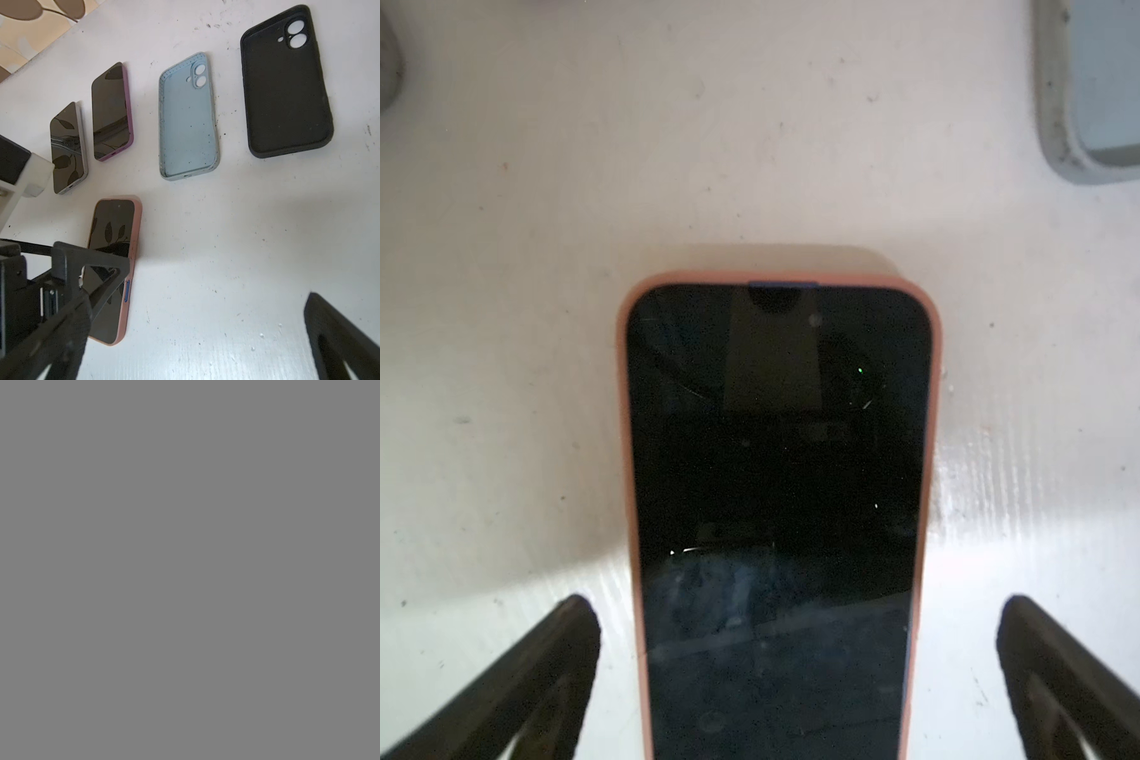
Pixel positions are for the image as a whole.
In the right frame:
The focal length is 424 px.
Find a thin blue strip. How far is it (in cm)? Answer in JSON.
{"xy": [781, 285], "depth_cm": 9.6}
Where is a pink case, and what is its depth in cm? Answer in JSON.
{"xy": [624, 408], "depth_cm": 9.8}
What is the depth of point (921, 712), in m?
0.133
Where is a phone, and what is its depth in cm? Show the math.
Position in the image: (779, 493)
Endpoints: (626, 516), (929, 516)
Apparent span = 929 - 626 = 303 px
Physical span: about 7.7 cm
Depth = focal length * physical span / apparent span = 424 * 7.7 / 303 = 10.8 cm
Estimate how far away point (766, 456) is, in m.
0.104
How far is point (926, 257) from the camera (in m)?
0.104
